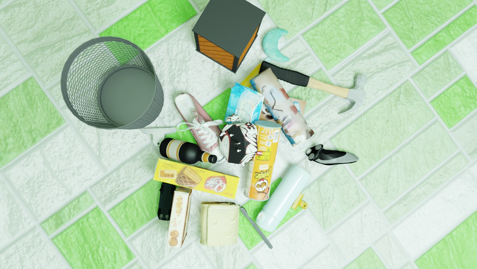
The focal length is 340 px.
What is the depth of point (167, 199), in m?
0.977
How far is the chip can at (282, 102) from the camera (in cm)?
97.0
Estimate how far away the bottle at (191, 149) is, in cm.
94.4
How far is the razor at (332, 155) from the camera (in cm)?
102.3
